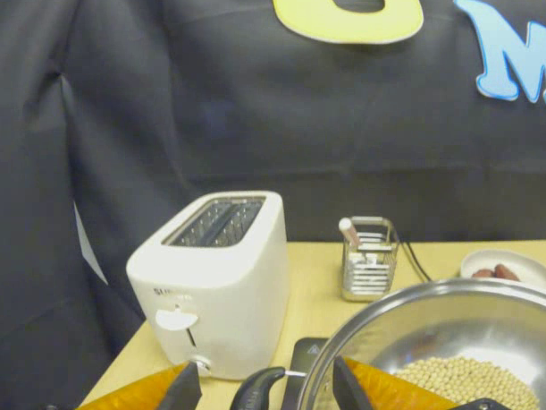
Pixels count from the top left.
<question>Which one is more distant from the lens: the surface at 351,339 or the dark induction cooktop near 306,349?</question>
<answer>dark induction cooktop near 306,349</answer>
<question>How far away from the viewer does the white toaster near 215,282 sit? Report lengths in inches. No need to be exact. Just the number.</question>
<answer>8</answer>
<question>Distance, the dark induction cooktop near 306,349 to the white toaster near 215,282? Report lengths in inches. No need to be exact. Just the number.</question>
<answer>5</answer>
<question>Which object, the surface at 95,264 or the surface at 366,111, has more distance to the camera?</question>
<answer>surface at 95,264</answer>
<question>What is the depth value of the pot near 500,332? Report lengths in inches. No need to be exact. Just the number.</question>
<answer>7</answer>
